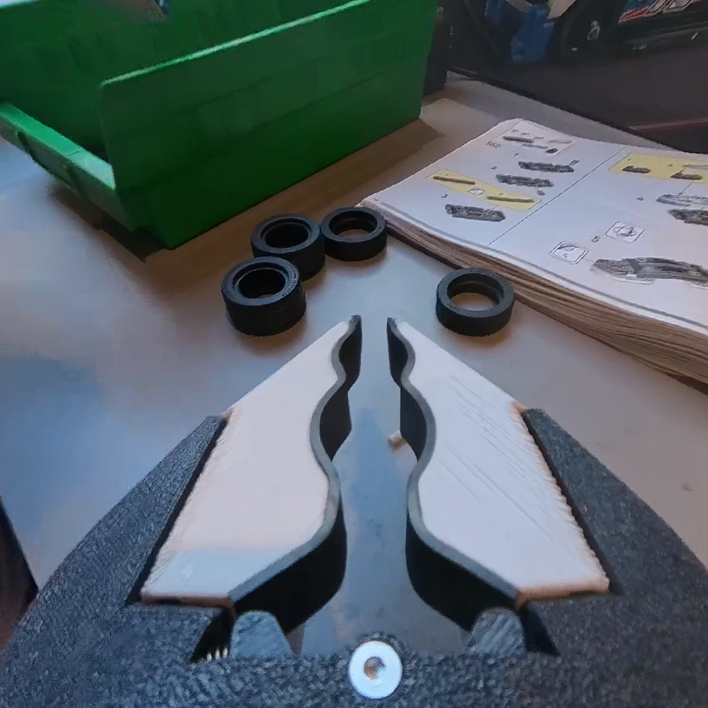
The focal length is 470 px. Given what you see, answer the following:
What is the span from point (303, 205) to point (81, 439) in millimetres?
214

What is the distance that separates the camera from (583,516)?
0.235ft

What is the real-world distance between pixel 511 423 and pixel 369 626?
11.0 cm

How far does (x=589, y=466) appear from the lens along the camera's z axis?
0.081 m

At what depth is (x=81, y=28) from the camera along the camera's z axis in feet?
1.278

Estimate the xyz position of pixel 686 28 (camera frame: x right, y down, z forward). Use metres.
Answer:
(0.241, -0.233, 0.331)

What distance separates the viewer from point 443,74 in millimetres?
469

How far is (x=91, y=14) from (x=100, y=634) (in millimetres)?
479

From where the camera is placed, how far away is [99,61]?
406mm

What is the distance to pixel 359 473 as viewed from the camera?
200 mm

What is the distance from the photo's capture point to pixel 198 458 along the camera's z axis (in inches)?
3.38

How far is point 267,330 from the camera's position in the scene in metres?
0.259

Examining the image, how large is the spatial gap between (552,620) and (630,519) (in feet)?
0.079

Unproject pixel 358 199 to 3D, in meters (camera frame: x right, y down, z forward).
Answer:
(0.005, -0.112, 0.350)

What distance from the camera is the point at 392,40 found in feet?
1.174

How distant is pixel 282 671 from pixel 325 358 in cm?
7.3

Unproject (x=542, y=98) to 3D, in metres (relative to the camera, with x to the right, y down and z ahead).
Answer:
(0.181, -0.241, 0.443)
